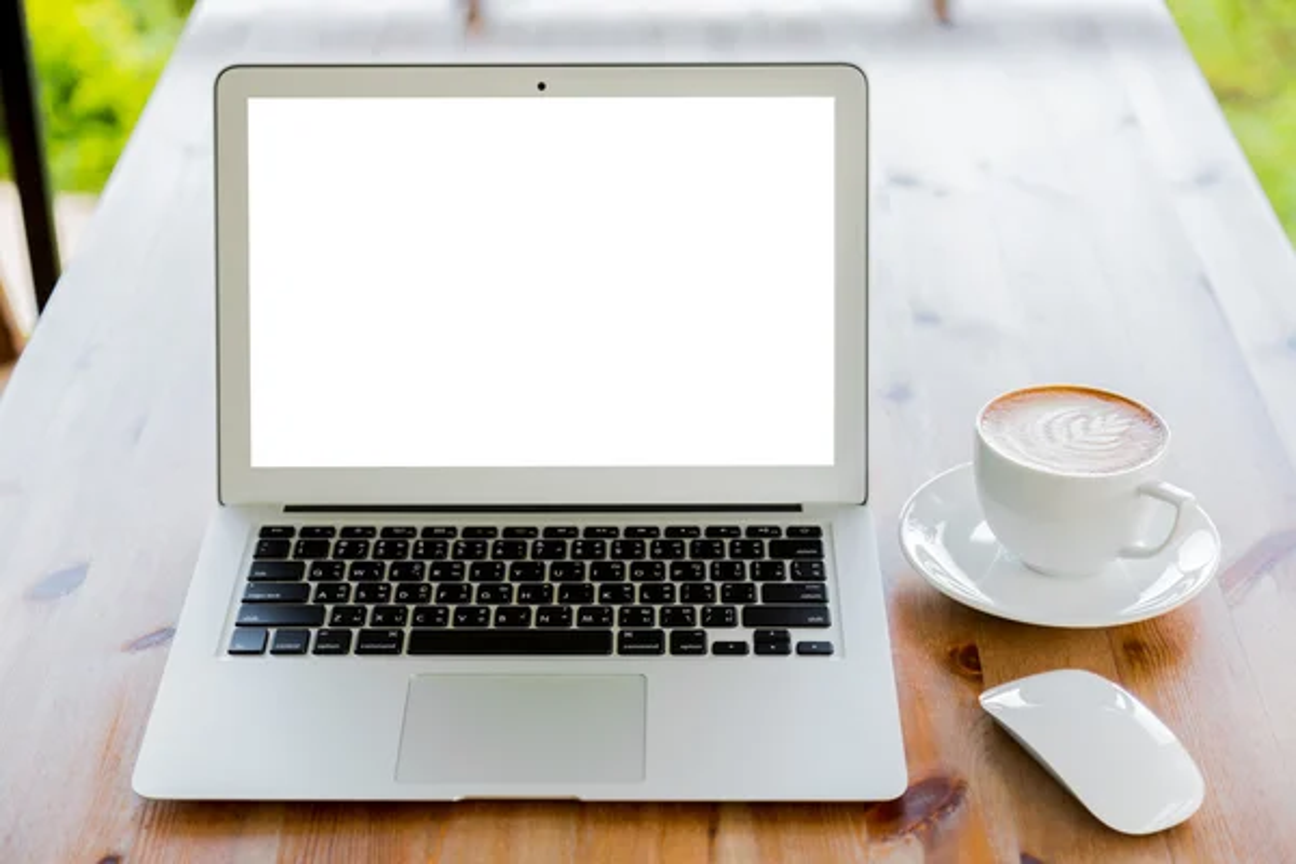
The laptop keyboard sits 1138 mm from the camera.
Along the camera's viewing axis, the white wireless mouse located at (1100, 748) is 1049 mm out.
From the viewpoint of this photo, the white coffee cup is 1107 mm away.
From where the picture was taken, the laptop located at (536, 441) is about 1189 mm away.
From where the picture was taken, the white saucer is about 1137 mm away.
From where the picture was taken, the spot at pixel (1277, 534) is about 1197 mm away.
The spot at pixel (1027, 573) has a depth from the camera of 1150 mm.
